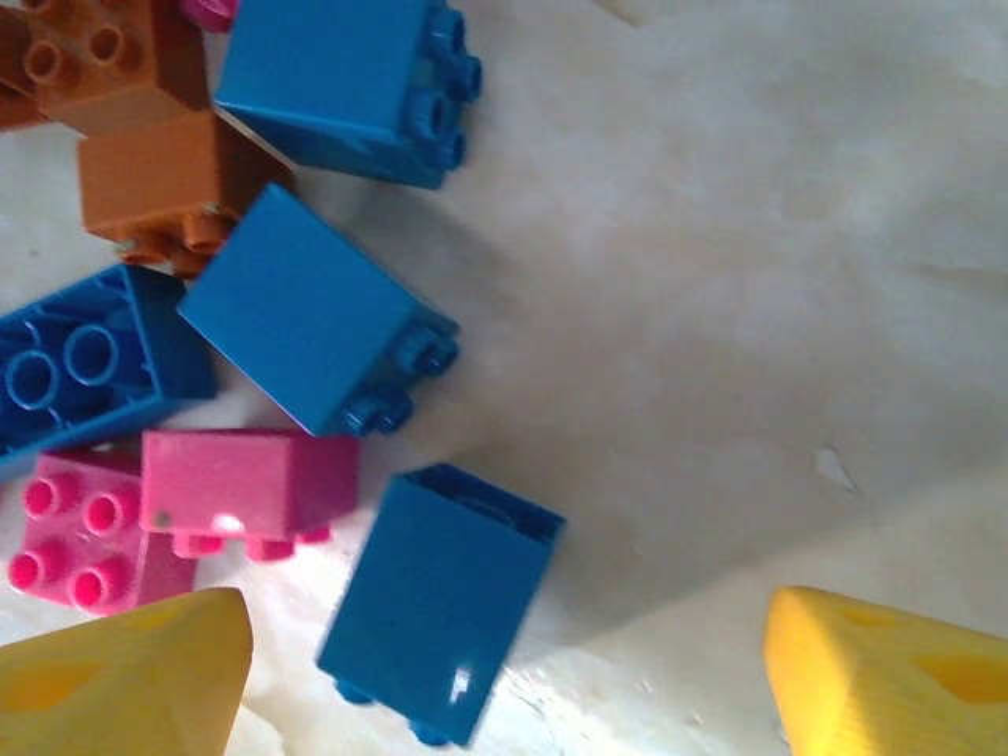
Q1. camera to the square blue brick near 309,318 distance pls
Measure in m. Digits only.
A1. 0.11

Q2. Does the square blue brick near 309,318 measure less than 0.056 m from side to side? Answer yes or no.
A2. Yes

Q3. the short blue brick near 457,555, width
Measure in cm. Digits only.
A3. 3

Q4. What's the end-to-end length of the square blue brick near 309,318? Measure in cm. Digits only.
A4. 5

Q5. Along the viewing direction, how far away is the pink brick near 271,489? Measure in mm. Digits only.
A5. 114

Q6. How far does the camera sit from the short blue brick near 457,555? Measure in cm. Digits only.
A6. 11

